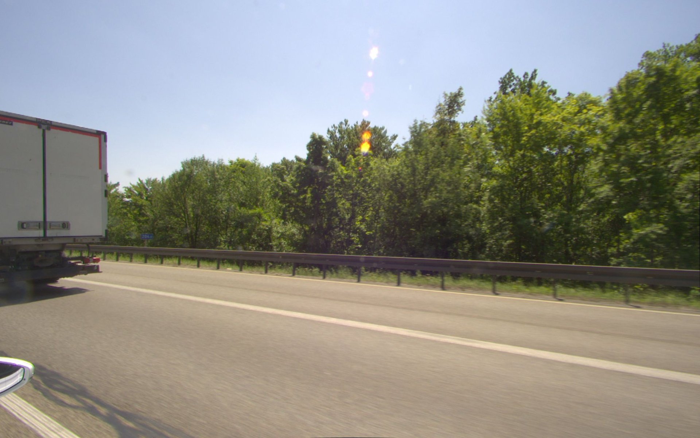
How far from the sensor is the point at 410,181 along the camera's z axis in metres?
16.9

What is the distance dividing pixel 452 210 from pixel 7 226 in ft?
44.9

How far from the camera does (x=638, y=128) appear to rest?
1352cm

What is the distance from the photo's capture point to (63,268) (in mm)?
8854

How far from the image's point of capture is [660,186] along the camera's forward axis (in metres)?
11.8

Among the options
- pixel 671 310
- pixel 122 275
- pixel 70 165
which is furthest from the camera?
pixel 122 275

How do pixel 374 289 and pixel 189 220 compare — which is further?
pixel 189 220

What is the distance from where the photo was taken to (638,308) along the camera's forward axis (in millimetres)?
7258

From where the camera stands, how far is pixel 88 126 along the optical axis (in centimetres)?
857

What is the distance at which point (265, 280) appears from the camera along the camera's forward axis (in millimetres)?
11072

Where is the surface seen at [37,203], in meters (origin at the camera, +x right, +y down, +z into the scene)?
(-6.79, -0.46, 7.75)

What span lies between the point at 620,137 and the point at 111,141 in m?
16.0

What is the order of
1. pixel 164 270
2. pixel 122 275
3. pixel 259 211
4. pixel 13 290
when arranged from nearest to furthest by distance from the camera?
pixel 13 290, pixel 122 275, pixel 164 270, pixel 259 211

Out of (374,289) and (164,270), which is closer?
(374,289)

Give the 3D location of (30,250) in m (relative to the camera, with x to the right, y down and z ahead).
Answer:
(-6.77, 0.50, 7.58)

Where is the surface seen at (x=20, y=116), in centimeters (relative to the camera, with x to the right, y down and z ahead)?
(-691, -220, 750)

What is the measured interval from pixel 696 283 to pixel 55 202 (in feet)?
43.4

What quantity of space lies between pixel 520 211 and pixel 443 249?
15.1 ft

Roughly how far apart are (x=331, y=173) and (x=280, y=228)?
8121 mm

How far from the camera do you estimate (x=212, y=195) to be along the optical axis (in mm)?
22418

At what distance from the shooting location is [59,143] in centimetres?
812

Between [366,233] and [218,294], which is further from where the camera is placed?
[366,233]

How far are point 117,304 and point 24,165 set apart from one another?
11.5 ft
